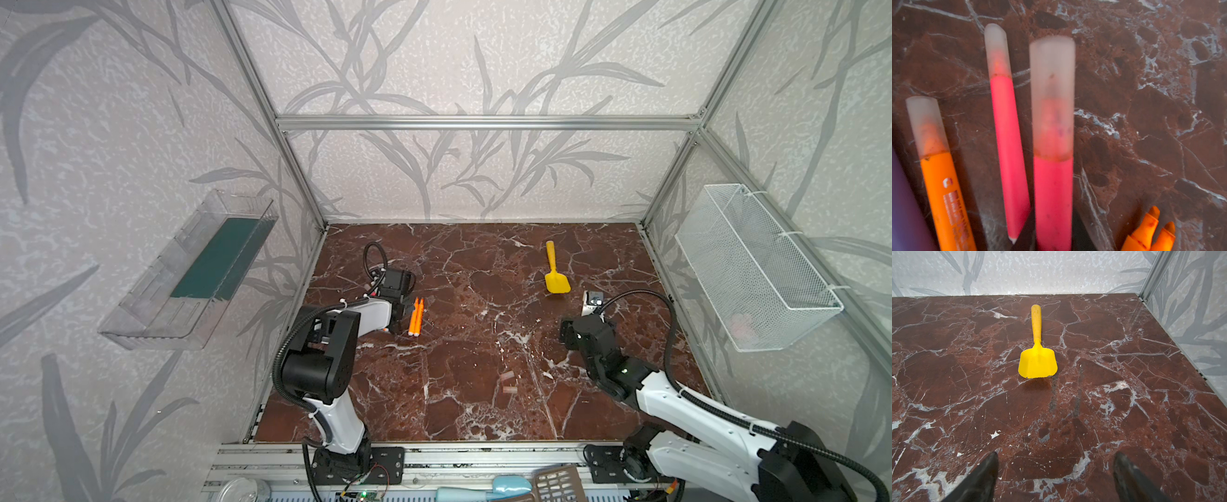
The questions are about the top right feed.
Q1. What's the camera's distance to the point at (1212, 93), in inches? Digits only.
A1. 5.3

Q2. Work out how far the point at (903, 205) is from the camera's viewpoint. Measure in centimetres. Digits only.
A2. 7.7

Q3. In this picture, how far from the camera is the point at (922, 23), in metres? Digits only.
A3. 0.100

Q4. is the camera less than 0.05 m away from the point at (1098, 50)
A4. no

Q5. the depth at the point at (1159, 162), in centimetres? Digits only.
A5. 11.7

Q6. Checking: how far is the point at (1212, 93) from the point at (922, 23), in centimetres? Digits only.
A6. 24.8

